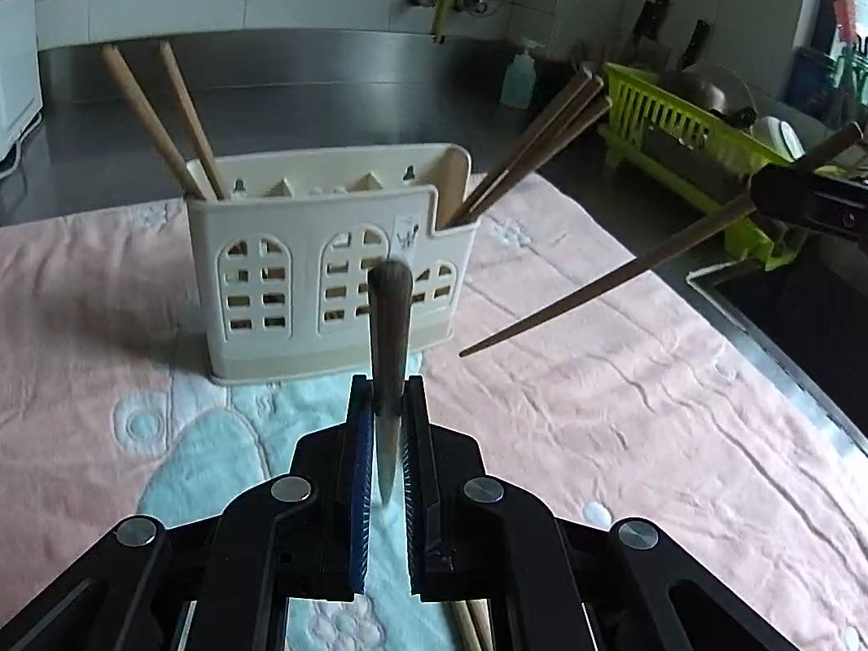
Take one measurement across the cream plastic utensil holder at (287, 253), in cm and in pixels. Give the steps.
True size ~ 15.6 cm
Edges: (326, 149), (345, 369)
Size in the image = sqrt((345 - 326)**2 + (369 - 149)**2) = 221 px
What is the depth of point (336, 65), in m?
1.043
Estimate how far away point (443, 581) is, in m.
0.066
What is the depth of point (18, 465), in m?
0.237
